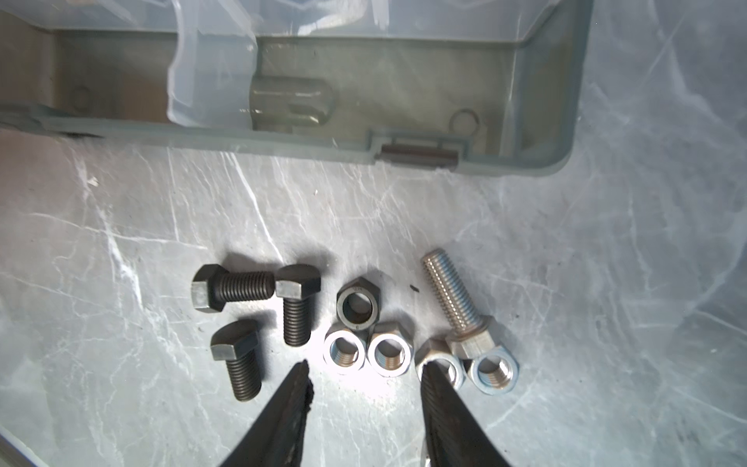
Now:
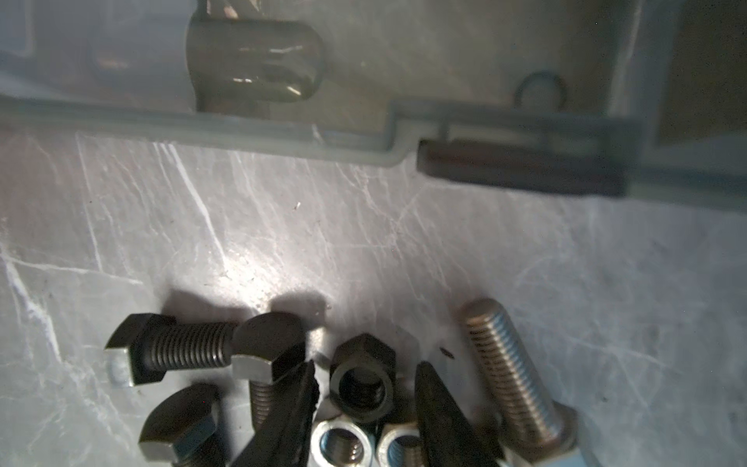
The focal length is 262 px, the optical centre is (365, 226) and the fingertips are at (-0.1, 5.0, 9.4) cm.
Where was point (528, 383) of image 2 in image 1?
[460, 295]
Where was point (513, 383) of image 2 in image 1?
[450, 295]
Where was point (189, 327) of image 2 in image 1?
[242, 273]
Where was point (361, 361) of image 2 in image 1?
[356, 290]
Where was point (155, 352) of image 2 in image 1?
[222, 287]
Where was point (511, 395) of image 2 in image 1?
[449, 304]
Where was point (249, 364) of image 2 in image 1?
[287, 286]
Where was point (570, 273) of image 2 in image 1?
[490, 231]
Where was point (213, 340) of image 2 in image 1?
[260, 280]
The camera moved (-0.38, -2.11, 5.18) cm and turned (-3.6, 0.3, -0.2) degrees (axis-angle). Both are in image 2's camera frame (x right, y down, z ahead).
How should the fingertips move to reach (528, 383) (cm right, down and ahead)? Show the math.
In image 1: (460, 295)
Lens distortion: small
Without the rotation = (460, 295) rotated by (3.6, -0.3, 0.2) degrees = (457, 278)
Parallax in y = 278 - 383 = -105 px
Pixels from centre = 278 - 226 = 52 px
Depth = (focal length * move down - pixels from centre * move ahead) / parallax = (262 * (-2.11) - 52 * 5.18) / (-105) = (-552.82 - 269.36) / (-105) = -822.18 / (-105) = 7.8 cm
Right of the camera: about 4.9 cm
Down from the camera: about 4.4 cm
Offset = (right, down, depth) - fingertips = (4.9, 4.4, 7.8) - (-0.1, 5.0, 9.4) = (5.0, -0.6, -1.6) cm
If I closed now, would that point be between the fingertips? no
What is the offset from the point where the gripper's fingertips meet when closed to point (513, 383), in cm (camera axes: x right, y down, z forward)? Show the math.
In image 1: (450, 295)
Lens distortion: small
Without the rotation = (450, 295) rotated by (3.6, -0.3, 0.2) degrees = (447, 278)
Parallax in y = 278 - 383 = -105 px
Pixels from centre = 278 - 226 = 52 px
Depth = (focal length * move down - pixels from centre * move ahead) / parallax = (262 * (-2.11) - 52 * 5.18) / (-105) = (-552.82 - 269.36) / (-105) = -822.18 / (-105) = 7.8 cm
Right of the camera: about 4.4 cm
Down from the camera: about 4.4 cm
Offset = (right, down, depth) - fingertips = (4.4, 4.4, 7.8) - (-0.1, 5.0, 9.4) = (4.5, -0.6, -1.6) cm
If I closed now, would that point be between the fingertips? maybe
